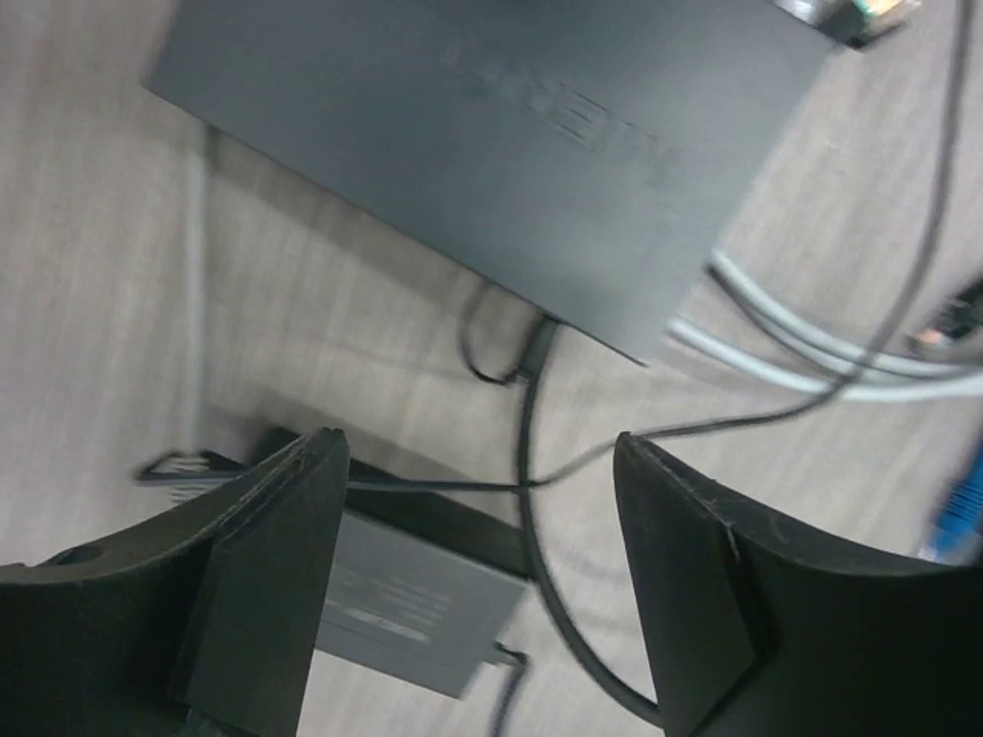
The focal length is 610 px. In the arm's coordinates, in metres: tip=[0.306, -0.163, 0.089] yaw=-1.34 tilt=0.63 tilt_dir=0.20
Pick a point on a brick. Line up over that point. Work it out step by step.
Brick: pixel (407, 607)
Going straight down, the gripper lands at: (475, 372)
Offset right in the picture: about -0.024 m
Offset up in the picture: about -0.075 m
Picture right, in the arm's axes = (cos(yaw), sin(yaw)) = (cos(-1.34), sin(-1.34)) = (0.229, -0.973)
Picture up, in the arm's axes = (-sin(yaw), cos(yaw)) = (0.973, 0.229)
Move = offset right * picture right + offset up * picture up = -0.024 * (0.229, -0.973) + (-0.075) * (0.973, 0.229) = (-0.078, 0.006) m
Target = tip + move = (0.306, -0.163) + (-0.078, 0.006) = (0.228, -0.157) m
Distance to move = sqrt((-0.078)^2 + 0.006^2) = 0.078 m
Lined up before the move (within 0.02 m)? 0.078 >= 0.02, so no
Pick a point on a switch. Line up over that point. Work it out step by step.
Switch: pixel (478, 138)
Going straight down, the gripper lands at: (475, 372)
Offset right in the picture: about 0.000 m
Offset up in the picture: about 0.076 m
Picture right, in the arm's axes = (cos(yaw), sin(yaw)) = (cos(-1.34), sin(-1.34)) = (0.229, -0.973)
Picture up, in the arm's axes = (-sin(yaw), cos(yaw)) = (0.973, 0.229)
Move = offset right * picture right + offset up * picture up = 0.000 * (0.229, -0.973) + 0.076 * (0.973, 0.229) = (0.074, 0.017) m
Target = tip + move = (0.306, -0.163) + (0.074, 0.017) = (0.380, -0.146) m
Distance to move = sqrt(0.074^2 + 0.017^2) = 0.076 m
Lined up before the move (within 0.02 m)? 0.076 >= 0.02, so no
